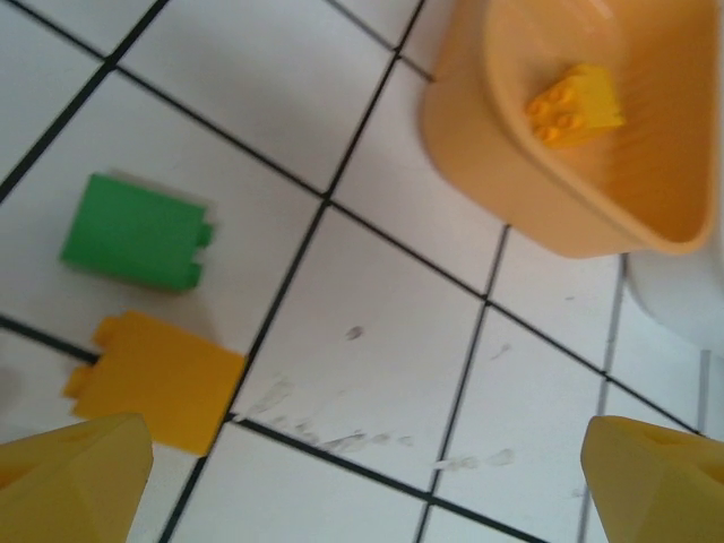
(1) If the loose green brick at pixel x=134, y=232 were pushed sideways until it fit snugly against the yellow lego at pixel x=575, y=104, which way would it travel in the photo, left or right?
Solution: Right.
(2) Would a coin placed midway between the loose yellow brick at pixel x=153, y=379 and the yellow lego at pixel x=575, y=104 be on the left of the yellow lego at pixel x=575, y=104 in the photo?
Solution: Yes.
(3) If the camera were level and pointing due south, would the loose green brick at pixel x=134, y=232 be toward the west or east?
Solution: East.
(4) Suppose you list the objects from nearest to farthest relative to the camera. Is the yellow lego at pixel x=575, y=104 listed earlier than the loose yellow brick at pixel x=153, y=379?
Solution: No.
